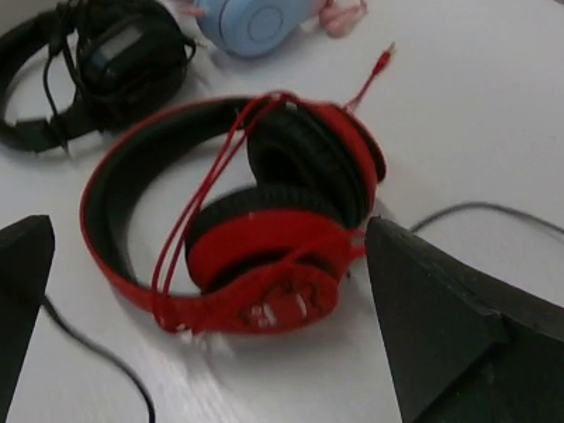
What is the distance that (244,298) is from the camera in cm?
26.8

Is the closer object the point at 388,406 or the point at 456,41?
the point at 388,406

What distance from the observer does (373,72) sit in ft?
1.458

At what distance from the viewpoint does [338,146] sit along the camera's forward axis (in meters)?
0.298

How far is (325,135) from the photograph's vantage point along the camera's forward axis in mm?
298

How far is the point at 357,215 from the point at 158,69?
196 millimetres

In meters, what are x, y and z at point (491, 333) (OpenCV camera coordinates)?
(0.030, 0.017, 0.084)

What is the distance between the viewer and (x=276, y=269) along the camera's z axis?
0.260m

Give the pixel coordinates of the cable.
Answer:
(116, 361)

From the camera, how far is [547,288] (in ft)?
1.073

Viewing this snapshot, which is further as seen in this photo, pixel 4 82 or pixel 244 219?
pixel 4 82

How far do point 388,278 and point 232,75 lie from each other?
357 millimetres

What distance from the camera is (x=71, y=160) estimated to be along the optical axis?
41.7cm

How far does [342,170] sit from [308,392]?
0.118 meters

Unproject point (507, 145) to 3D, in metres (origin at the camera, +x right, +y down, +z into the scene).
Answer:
(0.153, -0.046, 0.391)

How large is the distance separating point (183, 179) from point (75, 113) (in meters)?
0.095

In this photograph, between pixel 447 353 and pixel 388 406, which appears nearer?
pixel 447 353

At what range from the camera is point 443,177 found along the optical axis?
14.93 inches
